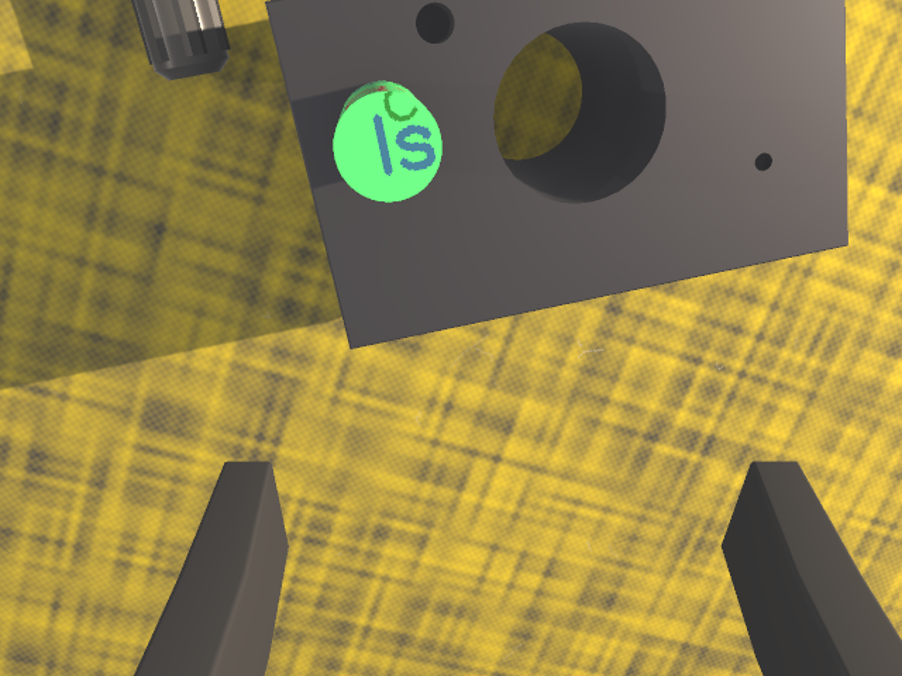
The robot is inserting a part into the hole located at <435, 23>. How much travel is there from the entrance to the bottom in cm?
Roughly 1.0 cm
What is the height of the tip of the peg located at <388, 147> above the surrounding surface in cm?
Roughly 4.0 cm
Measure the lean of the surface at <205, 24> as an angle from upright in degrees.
Roughly 36 degrees
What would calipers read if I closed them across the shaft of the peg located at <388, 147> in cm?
Roughly 1.8 cm
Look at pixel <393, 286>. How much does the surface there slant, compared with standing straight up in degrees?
Roughly 90 degrees
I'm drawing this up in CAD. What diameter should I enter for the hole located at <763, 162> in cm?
Roughly 0.4 cm
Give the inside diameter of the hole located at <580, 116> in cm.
Roughly 3.8 cm
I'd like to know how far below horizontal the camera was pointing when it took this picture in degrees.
Roughly 69 degrees
